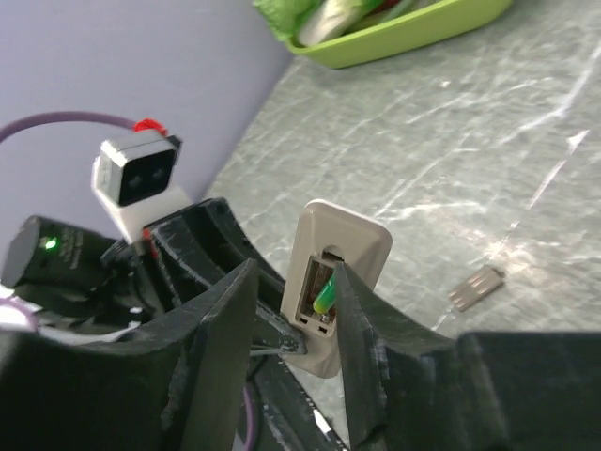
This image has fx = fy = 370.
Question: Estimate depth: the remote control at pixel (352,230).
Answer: Close to 17.9 centimeters.

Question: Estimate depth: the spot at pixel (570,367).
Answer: Close to 3.1 centimeters.

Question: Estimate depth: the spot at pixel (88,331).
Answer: Close to 33.0 centimeters.

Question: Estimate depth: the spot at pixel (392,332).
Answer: Close to 7.8 centimeters.

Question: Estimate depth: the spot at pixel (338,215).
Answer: Close to 18.1 centimeters.

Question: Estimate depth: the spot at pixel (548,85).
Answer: Close to 41.1 centimeters.

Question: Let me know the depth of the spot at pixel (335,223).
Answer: Somewhere near 18.1 centimeters.

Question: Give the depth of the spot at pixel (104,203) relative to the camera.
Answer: It's 24.2 centimeters away.

